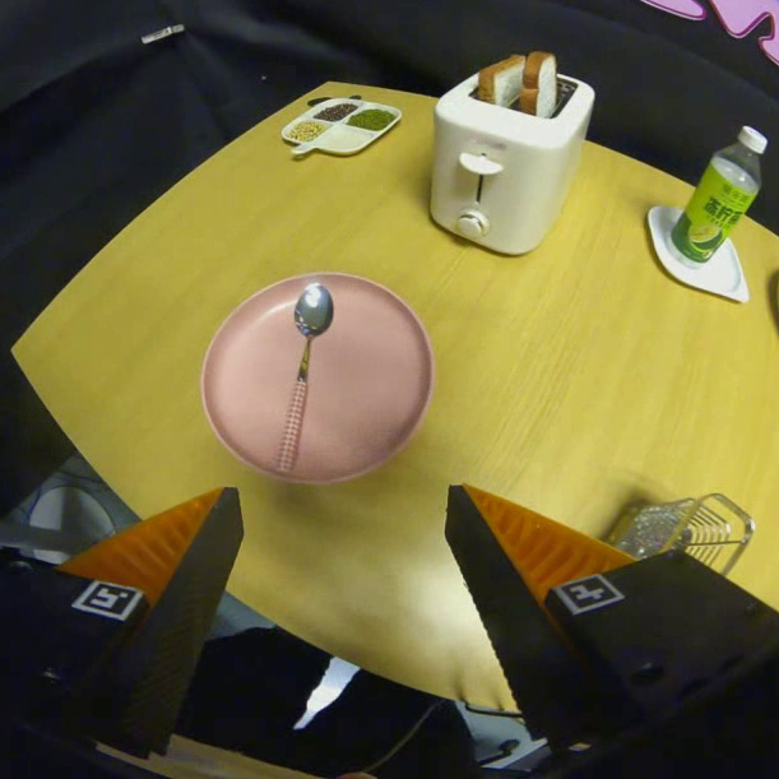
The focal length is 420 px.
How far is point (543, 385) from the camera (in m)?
0.331
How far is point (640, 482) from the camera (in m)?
0.266
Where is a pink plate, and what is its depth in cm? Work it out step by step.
Position in the image: (376, 395)
Endpoints: (200, 378), (434, 378)
Size in the image = 434 - 200 = 234 px
Real size ≈ 20.5 cm
Depth = focal length * real size / size in the image = 420 * 20.5 / 234 = 36.8 cm
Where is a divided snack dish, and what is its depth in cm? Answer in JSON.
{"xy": [339, 125], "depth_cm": 58.7}
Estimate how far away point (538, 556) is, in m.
0.090
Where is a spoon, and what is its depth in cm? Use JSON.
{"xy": [302, 370], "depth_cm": 36.5}
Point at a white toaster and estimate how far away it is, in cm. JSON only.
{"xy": [510, 162], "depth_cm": 30.2}
